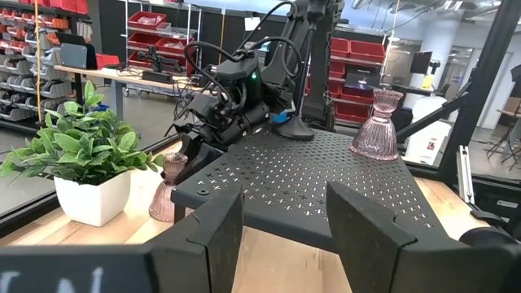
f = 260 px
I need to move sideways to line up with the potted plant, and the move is 21.5 cm left.
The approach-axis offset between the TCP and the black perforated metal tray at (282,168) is 16.5 cm.
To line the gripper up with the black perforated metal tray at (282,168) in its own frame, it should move 1.1 cm right and 6.1 cm down.
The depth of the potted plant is 29.7 cm.
